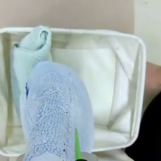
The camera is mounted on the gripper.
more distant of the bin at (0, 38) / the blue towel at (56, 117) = bin
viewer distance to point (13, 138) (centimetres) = 37.5
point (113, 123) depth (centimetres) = 46.5
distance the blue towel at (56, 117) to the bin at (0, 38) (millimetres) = 245
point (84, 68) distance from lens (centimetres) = 46.7
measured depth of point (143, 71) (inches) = 15.3
